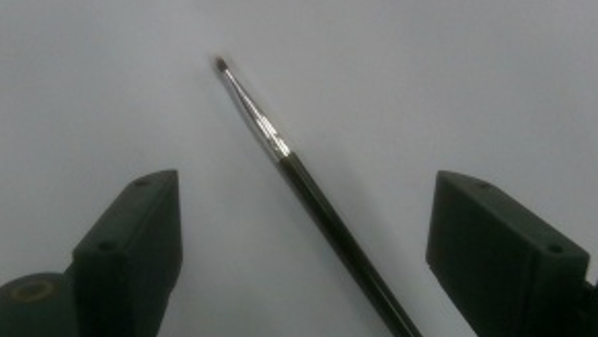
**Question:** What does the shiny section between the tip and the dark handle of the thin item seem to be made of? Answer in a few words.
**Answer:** Silver-coloured metal

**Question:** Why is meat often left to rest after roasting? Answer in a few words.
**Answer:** So it keeps its juices

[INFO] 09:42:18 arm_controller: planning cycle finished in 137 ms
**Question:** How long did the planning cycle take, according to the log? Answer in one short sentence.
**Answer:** The planning cycle took 137 ms.

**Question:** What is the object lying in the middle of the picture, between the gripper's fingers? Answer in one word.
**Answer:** Brush

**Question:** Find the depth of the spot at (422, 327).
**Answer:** 13.9 centimeters

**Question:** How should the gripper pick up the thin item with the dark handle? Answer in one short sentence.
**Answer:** Grip it gently around the handle and avoid pressing on the delicate tip.

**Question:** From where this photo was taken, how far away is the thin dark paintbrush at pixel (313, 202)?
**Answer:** 13.5 centimeters

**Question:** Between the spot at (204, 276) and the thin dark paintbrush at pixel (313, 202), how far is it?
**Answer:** 3.9 centimeters

